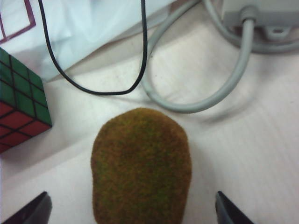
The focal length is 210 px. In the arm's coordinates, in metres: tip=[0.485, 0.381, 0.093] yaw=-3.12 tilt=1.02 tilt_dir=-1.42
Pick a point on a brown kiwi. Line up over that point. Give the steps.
Brown kiwi: at (140, 166)
Going straight down, the gripper lands at: (133, 194)
Error right in the image ≈ 0.003 m
Error up in the image ≈ 0.012 m
Image right, in the arm's axes = (cos(yaw), sin(yaw)) = (cos(-3.12), sin(-3.12)) = (-1.000, -0.022)
Image up, in the arm's axes = (-sin(yaw), cos(yaw)) = (0.022, -1.000)
Move = error right × image right + error up × image up = 0.003 × (-1.000, -0.022) + 0.012 × (0.022, -1.000) = (-0.003, -0.012) m
Target = tip + move = (0.485, 0.381) + (-0.003, -0.012) = (0.482, 0.369) m
Distance to move = √((-0.003)² + (-0.012)²) = 0.012 m
Lined up already (within 0.02 m)? 0.012 < 0.02, so yes
